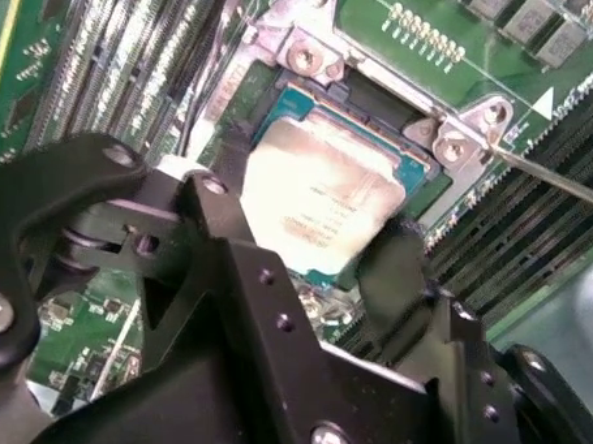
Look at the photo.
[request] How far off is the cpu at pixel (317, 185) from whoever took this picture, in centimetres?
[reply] 14.1 cm.
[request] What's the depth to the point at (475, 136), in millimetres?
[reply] 137 mm.
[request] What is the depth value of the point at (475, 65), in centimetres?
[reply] 13.1 cm.
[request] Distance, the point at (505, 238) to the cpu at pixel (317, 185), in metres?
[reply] 0.063 m.
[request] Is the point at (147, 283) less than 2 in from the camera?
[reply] No.
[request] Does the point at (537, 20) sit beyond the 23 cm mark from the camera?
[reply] No.
